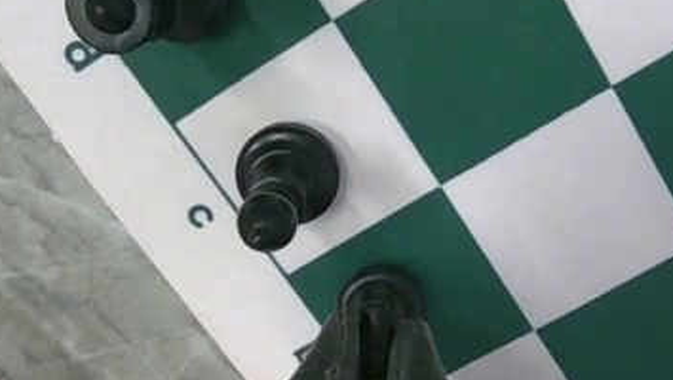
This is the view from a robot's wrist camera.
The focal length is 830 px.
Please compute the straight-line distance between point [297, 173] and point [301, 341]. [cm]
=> 4.3
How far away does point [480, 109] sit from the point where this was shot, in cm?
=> 15.4
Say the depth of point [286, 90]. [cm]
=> 15.7
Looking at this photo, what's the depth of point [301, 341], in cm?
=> 17.4
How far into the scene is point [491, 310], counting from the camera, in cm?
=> 16.7
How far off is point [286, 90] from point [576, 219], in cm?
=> 6.1
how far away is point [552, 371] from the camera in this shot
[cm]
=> 17.0
